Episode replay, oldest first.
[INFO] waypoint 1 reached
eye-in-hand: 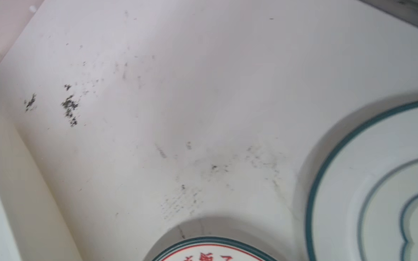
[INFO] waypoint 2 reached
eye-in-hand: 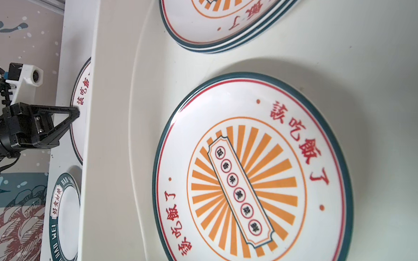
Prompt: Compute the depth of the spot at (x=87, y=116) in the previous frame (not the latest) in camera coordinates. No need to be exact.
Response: About 293 mm

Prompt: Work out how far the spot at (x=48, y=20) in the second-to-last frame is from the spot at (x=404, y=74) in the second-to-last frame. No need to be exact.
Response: About 468 mm

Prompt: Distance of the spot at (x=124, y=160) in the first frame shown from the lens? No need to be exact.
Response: About 261 mm

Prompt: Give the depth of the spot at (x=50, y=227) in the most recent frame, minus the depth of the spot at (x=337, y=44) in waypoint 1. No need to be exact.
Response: 235 mm

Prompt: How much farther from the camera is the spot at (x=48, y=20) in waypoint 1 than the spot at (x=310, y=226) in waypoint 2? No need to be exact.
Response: 211 mm

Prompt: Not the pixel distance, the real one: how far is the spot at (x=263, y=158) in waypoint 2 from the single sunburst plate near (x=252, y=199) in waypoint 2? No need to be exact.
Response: About 31 mm

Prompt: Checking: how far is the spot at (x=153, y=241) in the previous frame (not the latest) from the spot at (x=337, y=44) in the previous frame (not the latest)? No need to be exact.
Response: About 238 mm

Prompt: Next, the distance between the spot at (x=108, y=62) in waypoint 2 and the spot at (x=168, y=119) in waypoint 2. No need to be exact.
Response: About 84 mm

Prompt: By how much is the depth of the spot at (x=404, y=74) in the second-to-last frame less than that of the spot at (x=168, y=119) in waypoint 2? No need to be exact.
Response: 54 mm

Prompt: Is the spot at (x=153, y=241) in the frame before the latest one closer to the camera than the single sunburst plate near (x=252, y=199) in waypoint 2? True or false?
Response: False

